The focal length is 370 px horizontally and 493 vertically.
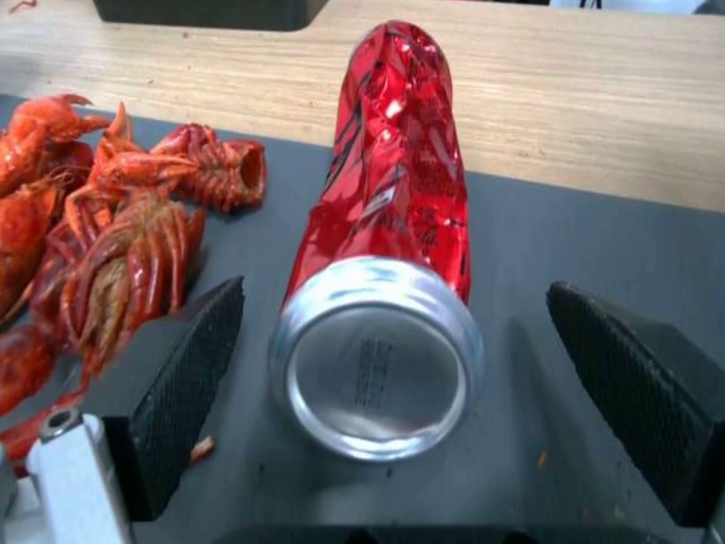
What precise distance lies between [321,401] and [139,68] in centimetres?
31.4

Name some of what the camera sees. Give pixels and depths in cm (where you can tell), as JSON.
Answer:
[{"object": "crayfish shells", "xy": [112, 226], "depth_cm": 13.8}, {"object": "crushed red can", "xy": [393, 188]}, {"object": "dented red drink can", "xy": [393, 218]}]

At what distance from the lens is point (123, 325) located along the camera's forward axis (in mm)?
129

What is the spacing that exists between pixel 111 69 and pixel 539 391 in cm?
36.7

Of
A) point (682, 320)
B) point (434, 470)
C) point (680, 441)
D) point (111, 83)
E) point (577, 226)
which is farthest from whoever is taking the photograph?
point (111, 83)

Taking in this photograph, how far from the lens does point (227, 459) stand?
0.122m

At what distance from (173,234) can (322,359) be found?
0.286 ft

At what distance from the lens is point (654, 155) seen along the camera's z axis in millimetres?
214

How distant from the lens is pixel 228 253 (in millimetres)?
178

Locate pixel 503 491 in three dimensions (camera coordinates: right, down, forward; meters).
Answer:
(0.043, 0.050, 0.112)

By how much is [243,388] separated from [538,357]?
111mm

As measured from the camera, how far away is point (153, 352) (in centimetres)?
8.2

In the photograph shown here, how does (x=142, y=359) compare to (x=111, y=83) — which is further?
(x=111, y=83)

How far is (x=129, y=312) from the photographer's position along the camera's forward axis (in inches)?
5.10

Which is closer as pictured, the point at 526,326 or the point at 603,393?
the point at 603,393

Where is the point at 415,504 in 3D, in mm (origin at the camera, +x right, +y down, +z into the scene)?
(16, 53, 110)

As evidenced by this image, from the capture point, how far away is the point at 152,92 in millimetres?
283

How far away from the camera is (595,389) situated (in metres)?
0.098
